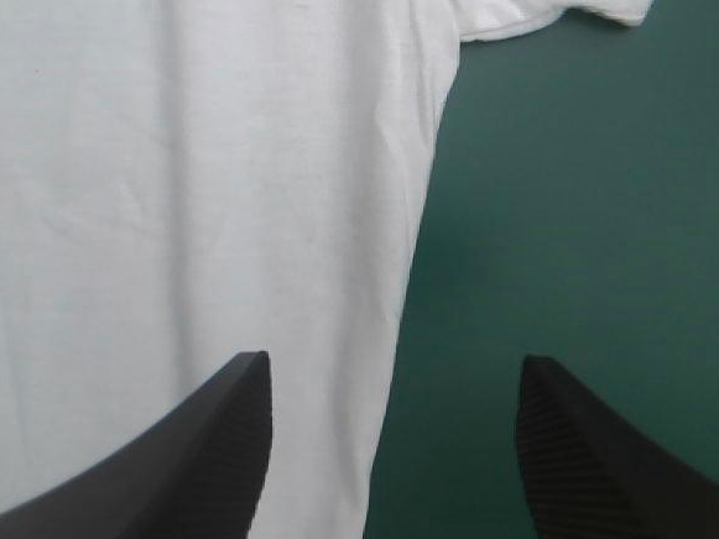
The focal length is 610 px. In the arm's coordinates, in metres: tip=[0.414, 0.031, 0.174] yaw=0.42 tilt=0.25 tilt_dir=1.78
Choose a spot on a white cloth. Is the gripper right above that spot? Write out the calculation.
White cloth: pixel (206, 155)
Spot straight below the gripper: (377, 296)
Offset right in the image ≈ -0.059 m
Offset up in the image ≈ 0.048 m
Image right, in the arm's axes = (cos(yaw), sin(yaw)) = (cos(0.42), sin(0.42)) = (0.913, 0.408)
Image up, in the arm's axes = (-sin(yaw), cos(yaw)) = (-0.408, 0.913)
Move = offset right × image right + offset up × image up = -0.059 × (0.913, 0.408) + 0.048 × (-0.408, 0.913) = (-0.073, 0.020) m
Goal = tip + move = (0.414, 0.031) + (-0.073, 0.020) = (0.341, 0.051) m
Distance to move = √((-0.073)² + 0.020²) = 0.076 m
Lined up (within 0.02 m)? 0.076 ≥ 0.02, so no
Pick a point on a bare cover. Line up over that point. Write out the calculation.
Bare cover: pixel (402, 130)
Spot straight below the gripper: (377, 296)
Offset right in the image ≈ 0.007 m
Offset up in the image ≈ 0.058 m
Image right, in the arm's axes = (cos(yaw), sin(yaw)) = (cos(0.42), sin(0.42)) = (0.913, 0.408)
Image up, in the arm's axes = (-sin(yaw), cos(yaw)) = (-0.408, 0.913)
Move = offset right × image right + offset up × image up = 0.007 × (0.913, 0.408) + 0.058 × (-0.408, 0.913) = (-0.017, 0.056) m
Goal = tip + move = (0.414, 0.031) + (-0.017, 0.056) = (0.397, 0.087) m
Distance to move = √((-0.017)² + 0.056²) = 0.059 m
Lined up to begin with (within 0.02 m)? 0.059 ≥ 0.02, so no
